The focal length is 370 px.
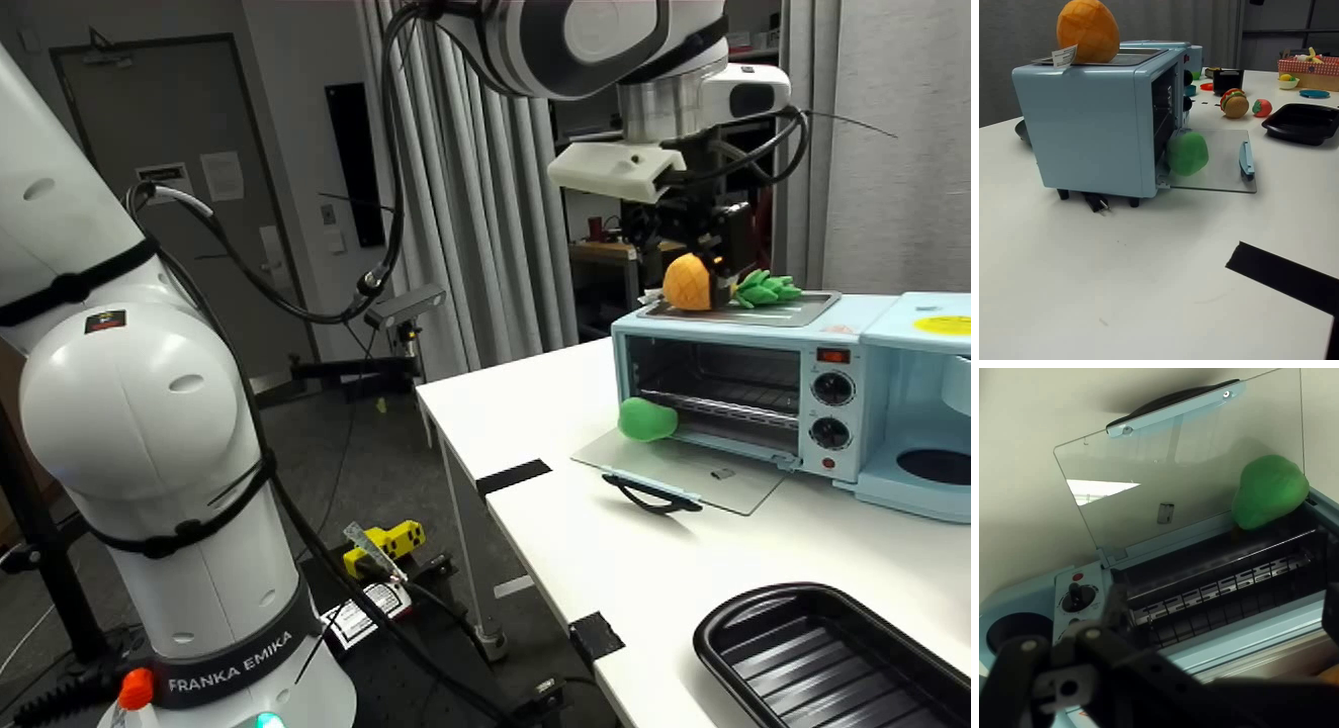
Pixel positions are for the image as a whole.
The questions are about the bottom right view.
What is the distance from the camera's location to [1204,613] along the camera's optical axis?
390mm

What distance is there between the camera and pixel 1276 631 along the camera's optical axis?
0.300 m

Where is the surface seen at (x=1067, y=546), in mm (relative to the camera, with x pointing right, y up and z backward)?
(-114, 2, -453)

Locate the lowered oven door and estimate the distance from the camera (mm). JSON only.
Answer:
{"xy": [1191, 475], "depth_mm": 437}

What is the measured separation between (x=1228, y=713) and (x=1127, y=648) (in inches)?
1.52

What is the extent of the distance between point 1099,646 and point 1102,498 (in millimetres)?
335

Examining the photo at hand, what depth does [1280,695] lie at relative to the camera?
0.092 meters

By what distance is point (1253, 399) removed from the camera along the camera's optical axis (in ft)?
1.322

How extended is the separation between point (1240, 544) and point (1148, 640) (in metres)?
0.147

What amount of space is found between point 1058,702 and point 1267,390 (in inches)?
15.39

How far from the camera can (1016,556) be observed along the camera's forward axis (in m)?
0.446

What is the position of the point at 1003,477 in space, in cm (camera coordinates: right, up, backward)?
(-16.8, 7.6, -39.2)

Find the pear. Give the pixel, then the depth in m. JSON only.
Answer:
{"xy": [1270, 493], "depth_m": 0.352}

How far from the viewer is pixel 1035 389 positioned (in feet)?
1.161

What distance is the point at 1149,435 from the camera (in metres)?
0.401

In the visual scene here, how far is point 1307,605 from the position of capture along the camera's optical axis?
0.989 ft

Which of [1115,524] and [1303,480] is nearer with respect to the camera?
[1303,480]

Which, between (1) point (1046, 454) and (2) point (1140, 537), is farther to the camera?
(2) point (1140, 537)

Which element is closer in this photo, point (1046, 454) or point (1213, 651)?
point (1213, 651)
